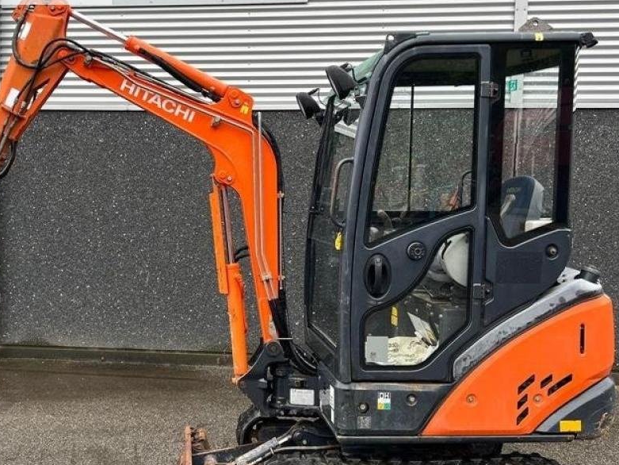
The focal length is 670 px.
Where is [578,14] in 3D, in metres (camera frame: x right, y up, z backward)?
(2.49, 2.04, -6.68)

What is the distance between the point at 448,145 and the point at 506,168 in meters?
0.30

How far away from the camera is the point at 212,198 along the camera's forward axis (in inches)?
154

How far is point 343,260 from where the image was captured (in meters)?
3.31

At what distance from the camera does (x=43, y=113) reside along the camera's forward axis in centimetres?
664

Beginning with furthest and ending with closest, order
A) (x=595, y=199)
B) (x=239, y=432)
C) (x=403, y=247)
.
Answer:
(x=595, y=199), (x=239, y=432), (x=403, y=247)

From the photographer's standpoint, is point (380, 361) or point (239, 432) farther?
point (239, 432)

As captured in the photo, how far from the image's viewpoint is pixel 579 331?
136 inches

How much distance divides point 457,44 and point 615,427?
355 centimetres

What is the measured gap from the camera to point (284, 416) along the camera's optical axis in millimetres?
3969

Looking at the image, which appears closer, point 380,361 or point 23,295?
point 380,361

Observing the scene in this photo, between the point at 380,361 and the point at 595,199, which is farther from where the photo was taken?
the point at 595,199

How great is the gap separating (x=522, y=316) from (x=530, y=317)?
0.04 meters

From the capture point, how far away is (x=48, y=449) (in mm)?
4410

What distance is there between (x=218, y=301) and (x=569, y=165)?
13.3ft

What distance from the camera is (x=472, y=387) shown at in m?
3.37

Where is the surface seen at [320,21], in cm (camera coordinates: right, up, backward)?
(9, 207, -669)

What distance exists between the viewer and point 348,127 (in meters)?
3.81

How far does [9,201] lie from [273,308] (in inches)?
167

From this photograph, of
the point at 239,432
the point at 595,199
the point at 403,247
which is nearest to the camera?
the point at 403,247

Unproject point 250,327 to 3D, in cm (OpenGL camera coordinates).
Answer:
(-59, -93, -651)

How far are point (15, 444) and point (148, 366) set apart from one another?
2187 millimetres

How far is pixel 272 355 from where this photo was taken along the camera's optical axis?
12.2 feet
